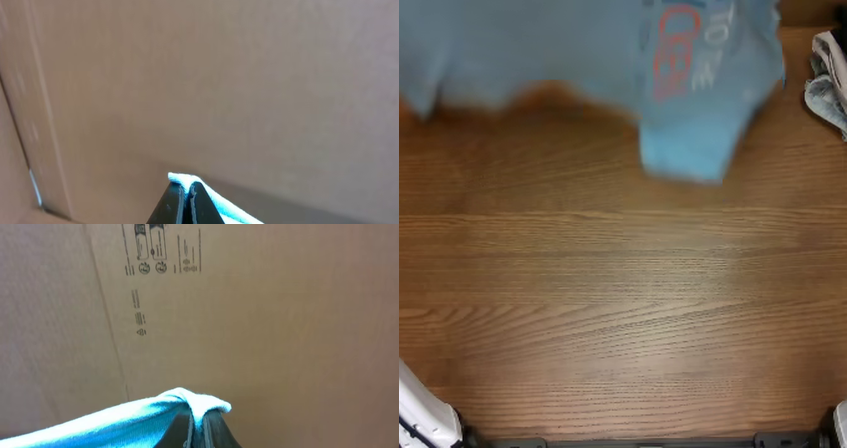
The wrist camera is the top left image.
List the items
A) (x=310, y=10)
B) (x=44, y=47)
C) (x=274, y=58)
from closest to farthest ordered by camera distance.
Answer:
(x=310, y=10), (x=274, y=58), (x=44, y=47)

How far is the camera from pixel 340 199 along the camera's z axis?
0.38 m

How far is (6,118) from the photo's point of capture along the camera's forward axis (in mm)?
429

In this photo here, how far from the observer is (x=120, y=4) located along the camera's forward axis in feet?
0.91

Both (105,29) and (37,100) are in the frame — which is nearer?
(105,29)

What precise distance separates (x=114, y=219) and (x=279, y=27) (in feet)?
1.73

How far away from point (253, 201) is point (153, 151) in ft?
0.64

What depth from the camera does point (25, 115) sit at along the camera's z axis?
41.9cm

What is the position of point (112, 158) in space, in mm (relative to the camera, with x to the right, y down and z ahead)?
(-159, 84, 430)

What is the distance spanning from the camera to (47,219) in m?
0.60

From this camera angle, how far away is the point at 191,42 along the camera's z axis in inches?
11.25

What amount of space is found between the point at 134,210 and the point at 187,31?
15.70 inches

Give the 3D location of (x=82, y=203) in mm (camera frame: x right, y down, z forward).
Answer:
(-266, 209, 539)

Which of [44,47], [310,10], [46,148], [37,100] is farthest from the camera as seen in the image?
[46,148]

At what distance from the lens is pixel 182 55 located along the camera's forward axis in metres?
0.30

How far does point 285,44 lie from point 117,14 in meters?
0.20

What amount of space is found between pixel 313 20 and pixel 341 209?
29.9cm

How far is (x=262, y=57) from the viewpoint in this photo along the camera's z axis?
0.28 metres

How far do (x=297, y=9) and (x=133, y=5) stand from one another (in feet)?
0.59

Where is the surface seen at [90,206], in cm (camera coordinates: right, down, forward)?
(-24.6, 21.5, 53.7)

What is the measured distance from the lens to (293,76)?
286mm

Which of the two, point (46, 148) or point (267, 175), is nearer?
point (267, 175)
